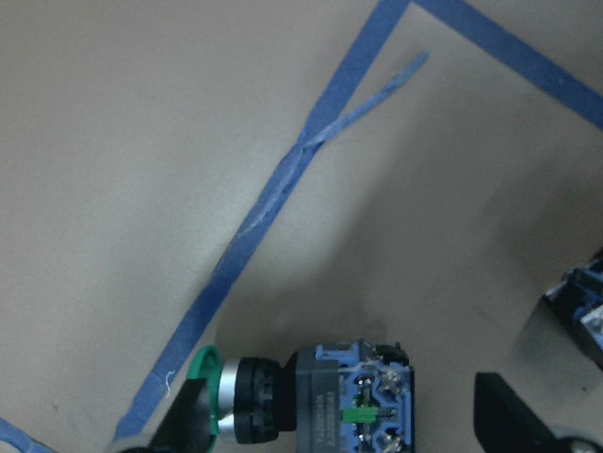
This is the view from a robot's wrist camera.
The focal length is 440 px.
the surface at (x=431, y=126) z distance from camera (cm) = 16
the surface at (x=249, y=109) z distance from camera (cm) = 16
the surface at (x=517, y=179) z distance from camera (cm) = 16
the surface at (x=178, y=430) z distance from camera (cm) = 11
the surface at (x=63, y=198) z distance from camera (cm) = 17
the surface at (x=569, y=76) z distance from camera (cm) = 16
